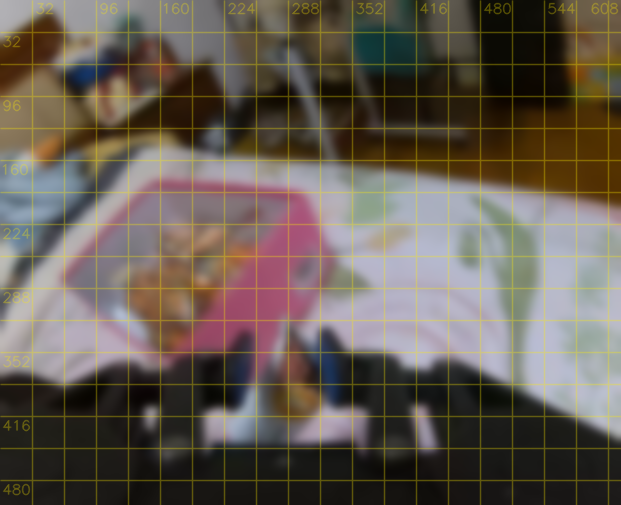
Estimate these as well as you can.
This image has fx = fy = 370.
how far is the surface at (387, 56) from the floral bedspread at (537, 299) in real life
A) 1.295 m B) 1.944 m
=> A) 1.295 m
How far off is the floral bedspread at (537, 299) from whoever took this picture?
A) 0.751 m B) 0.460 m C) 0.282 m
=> C) 0.282 m
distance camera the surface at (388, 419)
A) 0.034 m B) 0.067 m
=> B) 0.067 m
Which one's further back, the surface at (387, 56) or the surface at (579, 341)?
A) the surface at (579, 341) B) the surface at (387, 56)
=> B) the surface at (387, 56)
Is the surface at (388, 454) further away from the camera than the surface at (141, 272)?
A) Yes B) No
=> B) No
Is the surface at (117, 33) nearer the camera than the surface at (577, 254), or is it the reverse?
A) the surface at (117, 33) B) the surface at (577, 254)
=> B) the surface at (577, 254)
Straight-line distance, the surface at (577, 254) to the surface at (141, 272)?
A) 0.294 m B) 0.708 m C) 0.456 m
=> C) 0.456 m
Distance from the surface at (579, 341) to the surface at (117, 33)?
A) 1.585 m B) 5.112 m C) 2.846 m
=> A) 1.585 m
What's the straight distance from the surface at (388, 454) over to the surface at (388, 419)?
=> 0.012 m.
